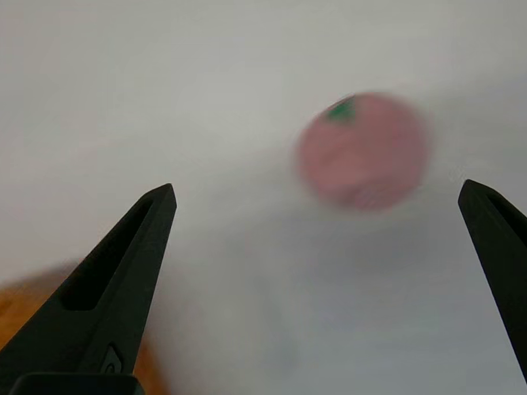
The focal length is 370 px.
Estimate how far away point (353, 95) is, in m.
0.245
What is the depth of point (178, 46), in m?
0.255
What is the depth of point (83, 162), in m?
0.283
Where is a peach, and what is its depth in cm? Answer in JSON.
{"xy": [363, 151], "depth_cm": 25.1}
